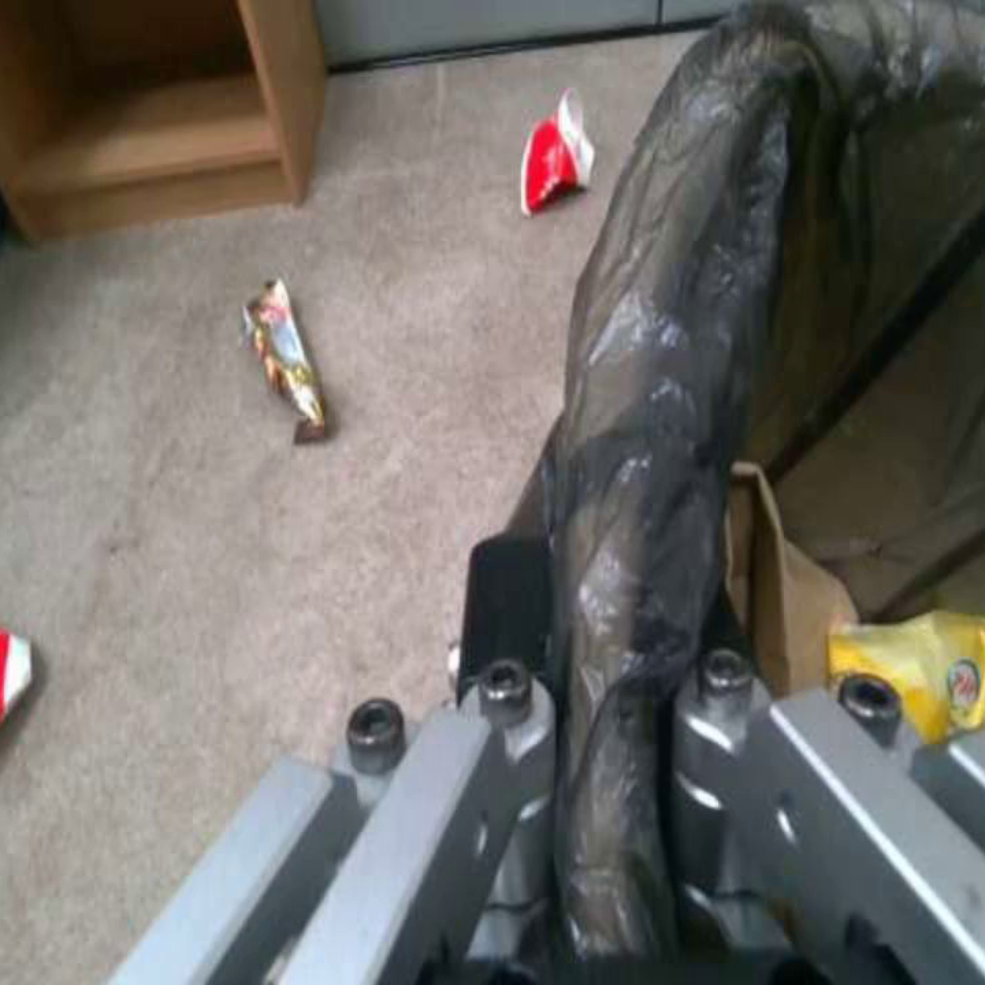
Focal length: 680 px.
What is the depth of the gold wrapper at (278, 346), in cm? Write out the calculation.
Real size ≈ 17.5 cm
Edge pixels: (260, 292), (310, 439)
Size in pixels = √((310 - 260)² + (439 - 292)²) = 155 px
Depth = focal length · real size / size in pixels = 680 · 17.5 / 155 = 76.8 cm
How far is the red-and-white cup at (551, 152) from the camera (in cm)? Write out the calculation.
Real size ≈ 9.7 cm
Edge pixels: (525, 151), (596, 156)
Size in pixels = √((596 - 525)² + (156 - 151)²) = 71 px
Depth = focal length · real size / size in pixels = 680 · 9.7 / 71 = 92.9 cm
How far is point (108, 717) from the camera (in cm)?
57.4
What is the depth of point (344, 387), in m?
0.751
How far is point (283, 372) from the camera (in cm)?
72.6
